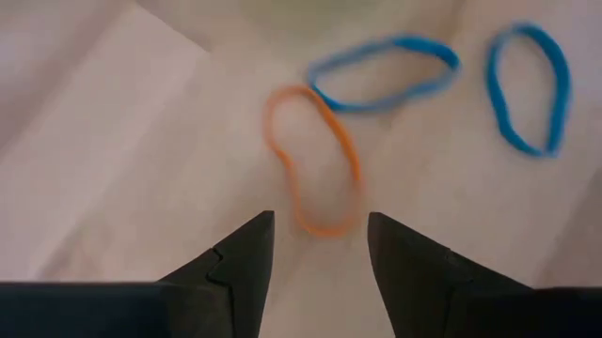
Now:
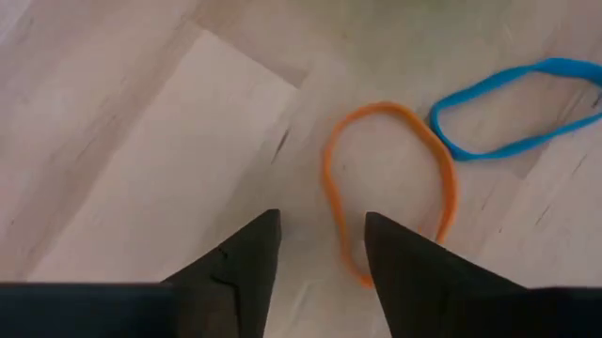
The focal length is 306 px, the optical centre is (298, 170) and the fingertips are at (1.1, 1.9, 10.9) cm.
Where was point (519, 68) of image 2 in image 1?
[380, 45]
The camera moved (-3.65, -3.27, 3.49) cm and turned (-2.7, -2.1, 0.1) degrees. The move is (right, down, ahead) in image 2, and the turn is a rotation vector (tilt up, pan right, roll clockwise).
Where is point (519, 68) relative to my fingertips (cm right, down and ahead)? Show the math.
Match in image 1: (380, 45)
Lens distortion: small
Without the rotation = (380, 45) rotated by (2.7, 2.1, -0.1) degrees = (394, 26)
Disparity in x = 394 − 519 = -125 px
Pixels from centre = 394 − 298 = 96 px
Depth = (focal length × move right − pixels from centre × move ahead) / disparity = (306 × (-3.65) − 96 × 3.49) / (-125) = (-1116.9 − 335.04) / (-125) = -1451.94 / (-125) = 11.6 cm
Right of the camera ≈ 8.5 cm
Down from the camera ≈ -4.0 cm
From the fingertips = (right, down, depth) − fingertips = (8.5, -4.0, 11.6) − (1.1, 1.9, 10.9) = (7.4, -5.9, 0.7) cm
If I closed now, would that point be between the fingertips? no
